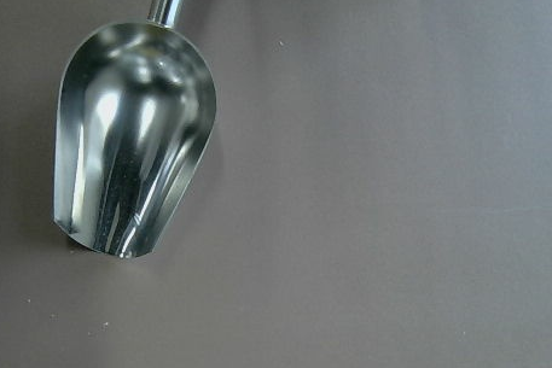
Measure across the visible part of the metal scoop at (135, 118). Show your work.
Actual span ≈ 14.5 cm
Opposite edges: (128, 258), (141, 23)
Apparent span = √((141 - 128)² + (258 - 23)²) = 235 px
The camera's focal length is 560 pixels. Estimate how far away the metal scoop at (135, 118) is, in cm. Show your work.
Distance from the camera = focal length · actual span / apparent span = 560 · 14.5 / 235 = 34.6 cm
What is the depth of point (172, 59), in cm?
34.7
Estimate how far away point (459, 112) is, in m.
0.40
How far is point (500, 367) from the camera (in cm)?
39.7
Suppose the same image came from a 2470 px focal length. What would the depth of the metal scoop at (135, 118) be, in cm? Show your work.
Distance from the camera = focal length · actual span / apparent span = 2470 · 14.5 / 235 = 152.4 cm
